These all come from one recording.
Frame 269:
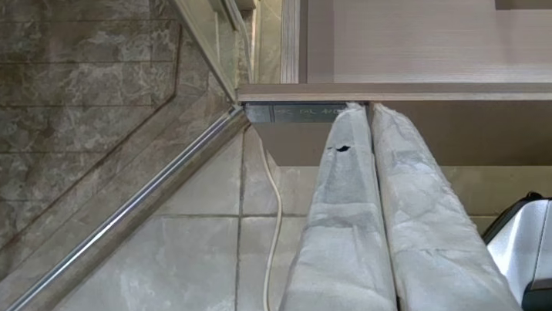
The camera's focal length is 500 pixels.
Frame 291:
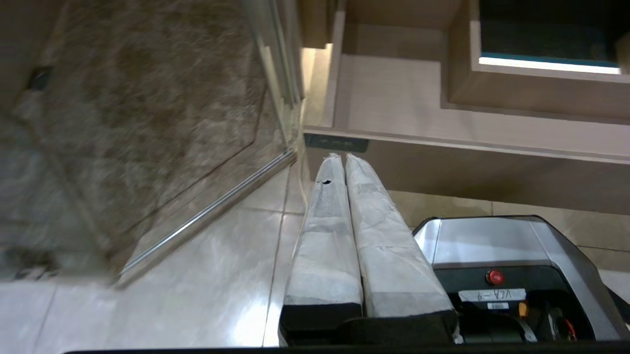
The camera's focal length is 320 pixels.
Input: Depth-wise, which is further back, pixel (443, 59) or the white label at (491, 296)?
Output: My answer is pixel (443, 59).
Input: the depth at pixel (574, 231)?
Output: 87.5 cm.
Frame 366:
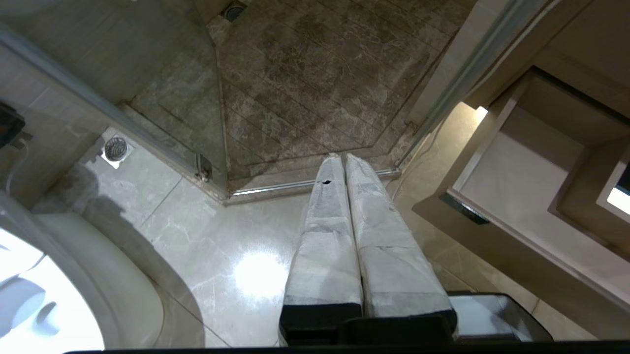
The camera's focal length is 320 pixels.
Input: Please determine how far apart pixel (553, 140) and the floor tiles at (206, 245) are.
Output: ~107.5 cm
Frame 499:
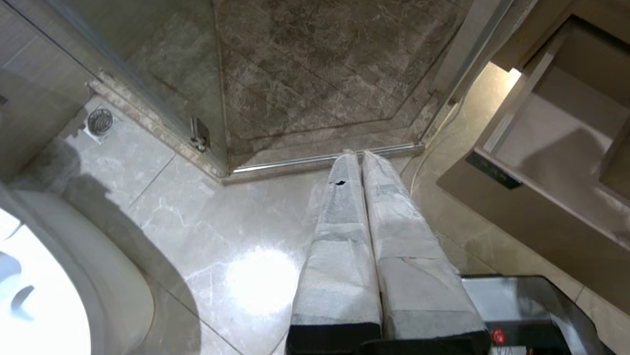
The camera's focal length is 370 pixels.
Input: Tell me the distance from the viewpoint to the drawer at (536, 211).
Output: About 66.4 cm.
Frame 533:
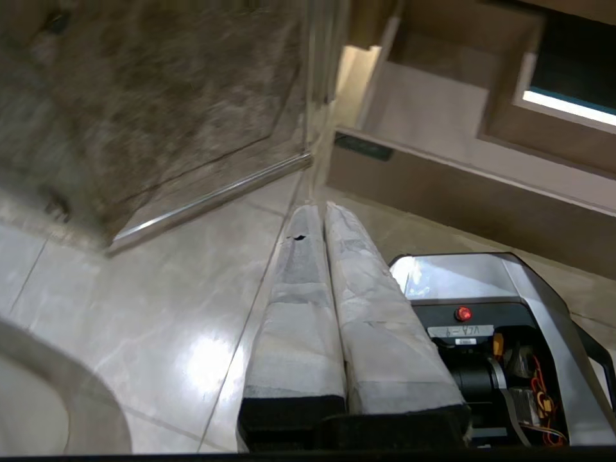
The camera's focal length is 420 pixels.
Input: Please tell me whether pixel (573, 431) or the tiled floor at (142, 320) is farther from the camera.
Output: The tiled floor at (142, 320) is the more distant one.
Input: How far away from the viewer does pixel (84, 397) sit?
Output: Maybe 87.0 cm.
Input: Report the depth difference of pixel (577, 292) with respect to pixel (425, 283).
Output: Approximately 24.8 cm.
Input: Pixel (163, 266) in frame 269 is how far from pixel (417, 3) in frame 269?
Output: They're about 54.7 cm apart.
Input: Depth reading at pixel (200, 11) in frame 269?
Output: Approximately 61.0 cm.
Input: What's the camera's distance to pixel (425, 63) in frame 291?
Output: Somewhere near 73.7 cm.
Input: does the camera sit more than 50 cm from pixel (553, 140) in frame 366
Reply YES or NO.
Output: YES.
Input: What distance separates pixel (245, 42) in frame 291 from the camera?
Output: Maybe 102.1 cm.
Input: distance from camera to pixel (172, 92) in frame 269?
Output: The camera is 87.1 cm from pixel (172, 92) in frame 269.
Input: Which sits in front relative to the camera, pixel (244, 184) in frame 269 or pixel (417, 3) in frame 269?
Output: Looks like pixel (417, 3) in frame 269.
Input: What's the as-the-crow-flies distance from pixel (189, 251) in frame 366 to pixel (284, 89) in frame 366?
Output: Somewhere around 66.6 cm.
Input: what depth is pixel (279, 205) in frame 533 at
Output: About 108.9 cm.
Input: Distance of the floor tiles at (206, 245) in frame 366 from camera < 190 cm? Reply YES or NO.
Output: YES.
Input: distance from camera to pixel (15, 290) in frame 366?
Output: It's about 75.3 cm away.
